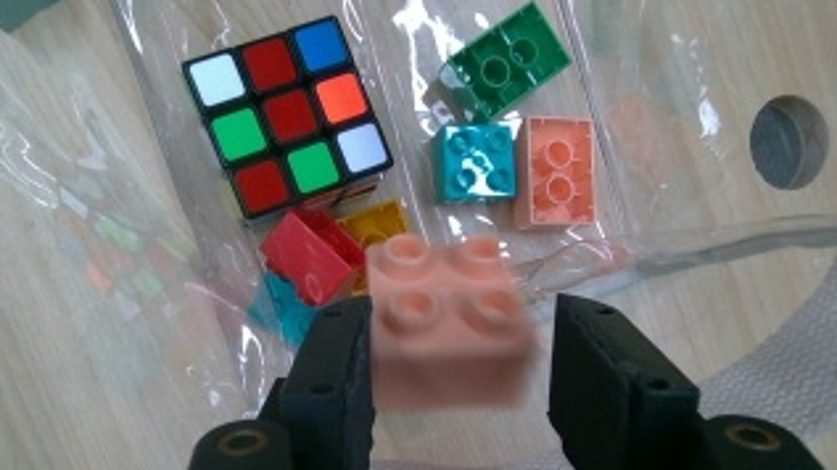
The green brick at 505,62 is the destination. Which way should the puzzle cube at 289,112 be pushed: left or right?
right
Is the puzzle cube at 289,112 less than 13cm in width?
Yes.
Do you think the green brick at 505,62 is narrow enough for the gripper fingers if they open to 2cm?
No.
